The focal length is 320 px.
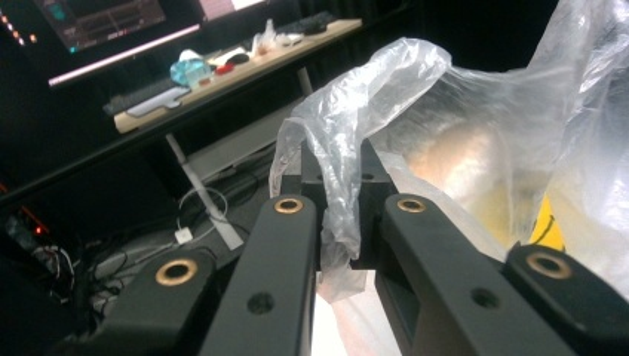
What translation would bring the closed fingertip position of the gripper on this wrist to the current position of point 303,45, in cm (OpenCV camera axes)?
(-4.9, -49.6, 109.7)

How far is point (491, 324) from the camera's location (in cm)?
4.8

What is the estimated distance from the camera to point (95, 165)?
2.749 ft

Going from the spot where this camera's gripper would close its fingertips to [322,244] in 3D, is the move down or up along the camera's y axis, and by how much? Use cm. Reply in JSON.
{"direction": "down", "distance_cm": 2.3}

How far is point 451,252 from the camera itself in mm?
64

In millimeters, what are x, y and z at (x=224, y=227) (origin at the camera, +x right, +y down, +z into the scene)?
(-451, 244, 1607)

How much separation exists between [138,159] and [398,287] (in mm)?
1619

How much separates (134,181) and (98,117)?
0.339 meters

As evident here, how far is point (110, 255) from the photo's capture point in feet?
5.595

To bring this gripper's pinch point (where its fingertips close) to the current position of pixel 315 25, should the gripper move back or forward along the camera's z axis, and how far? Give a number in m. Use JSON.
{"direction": "forward", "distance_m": 1.222}

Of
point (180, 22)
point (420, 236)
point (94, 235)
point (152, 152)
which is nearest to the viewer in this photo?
point (420, 236)

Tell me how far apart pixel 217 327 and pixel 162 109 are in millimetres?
1105

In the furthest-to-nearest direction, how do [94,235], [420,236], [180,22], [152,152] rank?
[94,235]
[152,152]
[180,22]
[420,236]

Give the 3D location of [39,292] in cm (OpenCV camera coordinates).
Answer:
(-100.6, 41.7, 116.6)

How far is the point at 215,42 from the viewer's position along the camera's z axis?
1442 mm

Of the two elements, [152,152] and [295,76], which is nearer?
[152,152]

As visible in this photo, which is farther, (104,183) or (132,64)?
(104,183)

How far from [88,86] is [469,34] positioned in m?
1.626

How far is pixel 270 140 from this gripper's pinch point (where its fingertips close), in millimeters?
1670

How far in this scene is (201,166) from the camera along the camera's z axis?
1.570 metres

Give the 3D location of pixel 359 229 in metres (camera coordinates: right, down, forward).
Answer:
(0.012, 0.014, 0.090)

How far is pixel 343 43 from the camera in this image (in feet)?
3.867

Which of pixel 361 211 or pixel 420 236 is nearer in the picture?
pixel 420 236

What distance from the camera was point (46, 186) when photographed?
78.8cm

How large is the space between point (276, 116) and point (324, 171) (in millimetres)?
1667

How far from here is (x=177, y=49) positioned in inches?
54.30

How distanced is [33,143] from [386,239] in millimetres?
1901
